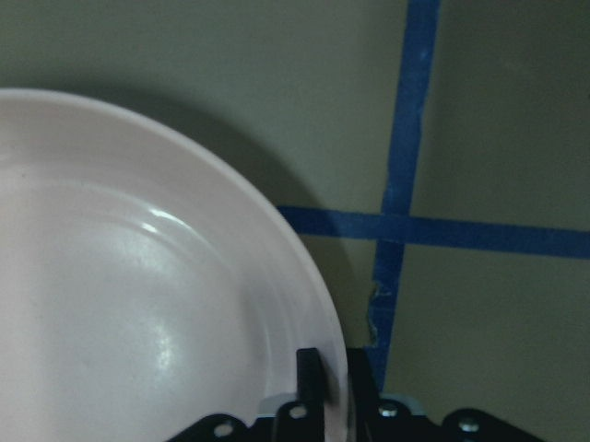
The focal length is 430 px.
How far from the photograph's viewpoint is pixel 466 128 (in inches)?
5.54

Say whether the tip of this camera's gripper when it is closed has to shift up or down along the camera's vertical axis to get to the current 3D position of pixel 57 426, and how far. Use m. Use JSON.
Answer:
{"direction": "down", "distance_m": 0.024}

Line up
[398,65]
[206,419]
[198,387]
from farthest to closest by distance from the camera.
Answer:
[198,387], [398,65], [206,419]

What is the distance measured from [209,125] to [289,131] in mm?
27

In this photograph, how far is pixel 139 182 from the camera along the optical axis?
14.2 cm

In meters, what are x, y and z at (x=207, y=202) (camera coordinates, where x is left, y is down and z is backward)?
(0.029, -0.007, -0.139)

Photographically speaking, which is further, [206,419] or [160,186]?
[160,186]

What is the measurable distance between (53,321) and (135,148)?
0.078m

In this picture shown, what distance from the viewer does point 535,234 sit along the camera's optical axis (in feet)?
0.484

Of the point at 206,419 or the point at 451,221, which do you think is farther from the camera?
the point at 451,221

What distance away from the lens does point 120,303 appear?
158mm

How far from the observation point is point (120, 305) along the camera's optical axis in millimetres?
158

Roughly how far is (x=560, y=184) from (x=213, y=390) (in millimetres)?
145

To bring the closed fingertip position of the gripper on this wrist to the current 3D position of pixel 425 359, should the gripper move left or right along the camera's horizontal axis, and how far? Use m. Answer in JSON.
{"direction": "right", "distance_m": 0.036}

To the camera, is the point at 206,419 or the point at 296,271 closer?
the point at 206,419

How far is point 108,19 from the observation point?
0.457ft

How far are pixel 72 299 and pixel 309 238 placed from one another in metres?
0.090

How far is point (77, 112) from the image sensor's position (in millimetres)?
124

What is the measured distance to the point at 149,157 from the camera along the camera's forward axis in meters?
0.133

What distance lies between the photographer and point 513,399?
0.535 feet

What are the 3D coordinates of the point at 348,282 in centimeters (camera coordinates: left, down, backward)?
(-1.8, 2.2, -15.6)

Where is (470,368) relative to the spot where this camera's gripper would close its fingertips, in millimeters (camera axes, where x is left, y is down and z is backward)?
(-53, -2, -1)

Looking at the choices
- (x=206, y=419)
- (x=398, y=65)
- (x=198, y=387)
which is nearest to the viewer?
(x=206, y=419)

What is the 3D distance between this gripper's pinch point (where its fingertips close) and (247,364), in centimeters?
3.2

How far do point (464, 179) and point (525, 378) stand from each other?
0.081 metres

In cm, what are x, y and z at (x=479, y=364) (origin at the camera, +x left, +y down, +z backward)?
(-6.8, 5.3, -16.0)

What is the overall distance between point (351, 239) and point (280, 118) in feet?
0.160
